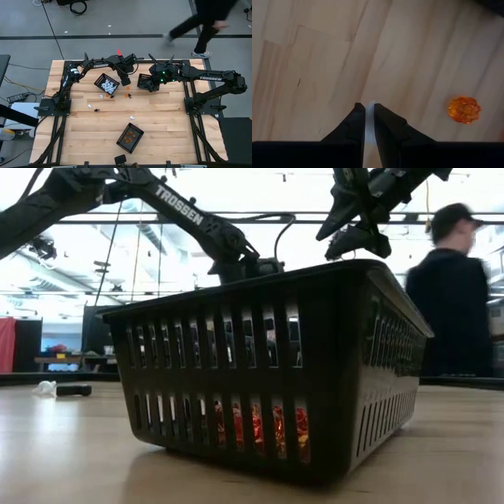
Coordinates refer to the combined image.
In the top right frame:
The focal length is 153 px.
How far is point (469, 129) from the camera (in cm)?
13.2
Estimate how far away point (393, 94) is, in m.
0.129
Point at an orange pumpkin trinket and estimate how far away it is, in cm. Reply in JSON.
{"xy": [464, 110], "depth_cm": 12.5}
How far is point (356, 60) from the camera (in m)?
0.126
